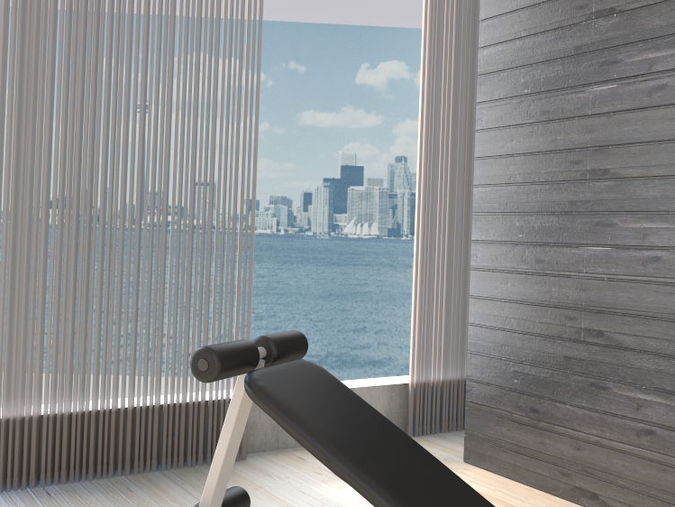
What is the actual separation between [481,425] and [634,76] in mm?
1625

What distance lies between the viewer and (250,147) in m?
3.54

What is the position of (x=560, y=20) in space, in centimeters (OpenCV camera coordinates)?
(91, -95, 325)

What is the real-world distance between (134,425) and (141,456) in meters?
0.14

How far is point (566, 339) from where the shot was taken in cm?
321

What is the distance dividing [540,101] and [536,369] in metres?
1.12

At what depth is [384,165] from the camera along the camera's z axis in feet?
108

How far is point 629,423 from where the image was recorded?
9.71ft

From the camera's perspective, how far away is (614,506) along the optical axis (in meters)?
3.01

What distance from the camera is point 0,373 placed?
3004mm

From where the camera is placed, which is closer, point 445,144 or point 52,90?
point 52,90

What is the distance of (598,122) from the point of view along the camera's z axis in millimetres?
3090

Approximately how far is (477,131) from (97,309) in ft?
6.04

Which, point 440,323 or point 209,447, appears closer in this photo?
point 209,447

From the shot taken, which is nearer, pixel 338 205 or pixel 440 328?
pixel 440 328

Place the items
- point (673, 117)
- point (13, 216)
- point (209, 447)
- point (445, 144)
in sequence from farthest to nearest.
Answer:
point (445, 144) → point (209, 447) → point (13, 216) → point (673, 117)

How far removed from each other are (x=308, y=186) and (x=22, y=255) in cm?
2984

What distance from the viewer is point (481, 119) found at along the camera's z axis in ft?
11.9

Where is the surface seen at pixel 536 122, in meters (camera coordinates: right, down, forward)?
(0.84, -0.55, 3.36)

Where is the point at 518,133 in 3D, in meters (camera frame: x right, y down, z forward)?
(0.78, -0.51, 3.44)

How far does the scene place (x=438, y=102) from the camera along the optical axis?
4.15 meters

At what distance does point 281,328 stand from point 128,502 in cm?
2999

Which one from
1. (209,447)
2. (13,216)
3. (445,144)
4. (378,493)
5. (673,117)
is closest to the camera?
(378,493)
